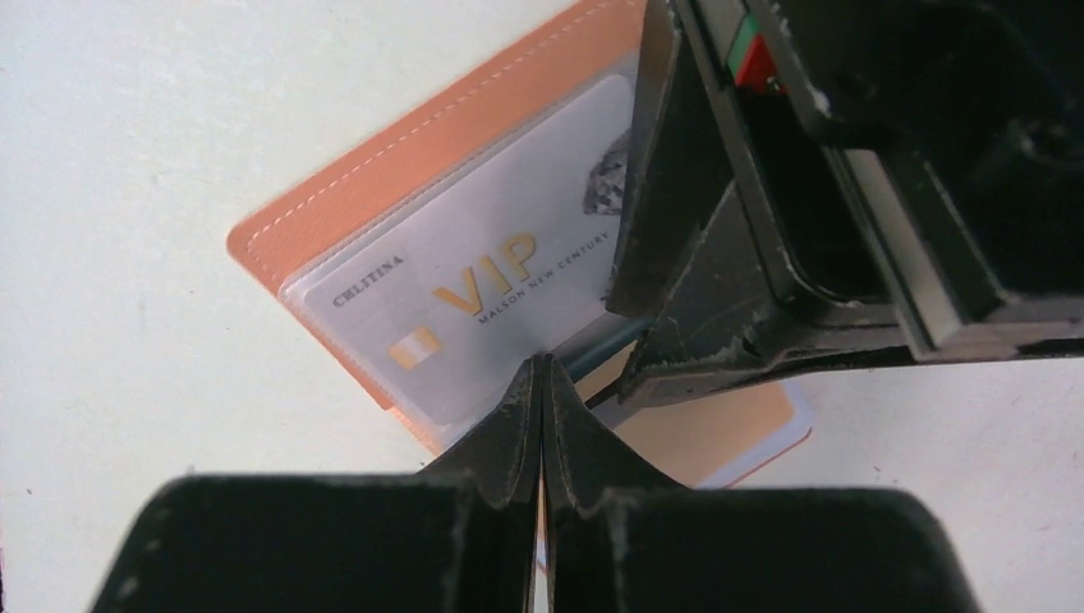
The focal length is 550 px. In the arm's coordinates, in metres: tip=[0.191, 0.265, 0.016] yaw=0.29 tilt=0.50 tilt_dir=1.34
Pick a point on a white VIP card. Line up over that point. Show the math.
White VIP card: at (464, 293)
Where the gripper would land: (534, 356)
Offset right in the image ≈ -0.019 m
Offset up in the image ≈ 0.024 m
Image right, in the arm's axes = (cos(yaw), sin(yaw)) = (cos(0.29), sin(0.29)) = (0.958, 0.286)
Image up, in the arm's axes = (-sin(yaw), cos(yaw)) = (-0.286, 0.958)
Move = offset right × image right + offset up × image up = -0.019 × (0.958, 0.286) + 0.024 × (-0.286, 0.958) = (-0.025, 0.018) m
New position = tip + move = (0.191, 0.265) + (-0.025, 0.018) = (0.166, 0.283) m
Distance to move = √((-0.025)² + 0.018²) = 0.031 m
Already lined up (within 0.02 m)? 0.031 ≥ 0.02, so no
